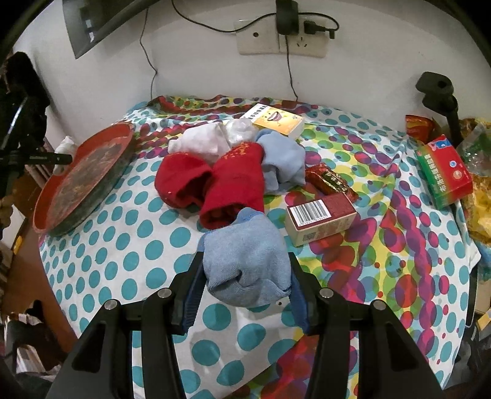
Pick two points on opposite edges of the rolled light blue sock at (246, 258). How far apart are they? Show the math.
Real span: about 4.7 cm
Opposite edges: (203, 270), (286, 248)
Apparent span = sqrt((286 - 203)^2 + (270 - 248)^2) = 86 px
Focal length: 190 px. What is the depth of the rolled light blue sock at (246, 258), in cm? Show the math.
Depth = focal length * real span / apparent span = 190 * 4.7 / 86 = 10.4 cm
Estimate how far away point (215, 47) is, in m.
0.29
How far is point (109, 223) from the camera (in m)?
0.22
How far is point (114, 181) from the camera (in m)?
0.26
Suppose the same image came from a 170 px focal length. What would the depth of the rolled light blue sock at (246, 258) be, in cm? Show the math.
Depth = focal length * real span / apparent span = 170 * 4.7 / 86 = 9.3 cm
